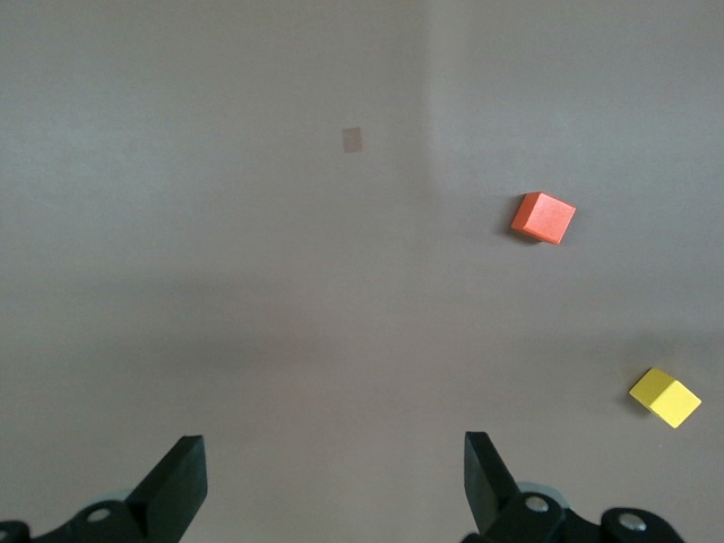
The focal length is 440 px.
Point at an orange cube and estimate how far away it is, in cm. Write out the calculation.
Position in the image: (543, 218)
Endpoints: (519, 207), (567, 229)
Size in pixels = sqrt((567 - 519)**2 + (229 - 207)**2) = 53 px
Physical size ~ 6.3 cm
Distance = focal length * physical size / size in pixels = 440 * 6.3 / 53 = 52.3 cm
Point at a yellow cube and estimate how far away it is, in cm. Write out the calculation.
Position in the image: (666, 396)
Endpoints: (652, 412), (677, 380)
Size in pixels = sqrt((677 - 652)**2 + (412 - 380)**2) = 41 px
Physical size ~ 5.2 cm
Distance = focal length * physical size / size in pixels = 440 * 5.2 / 41 = 55.8 cm
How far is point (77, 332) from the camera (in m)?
0.589
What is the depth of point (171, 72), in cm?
53.9
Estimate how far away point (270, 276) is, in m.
0.579
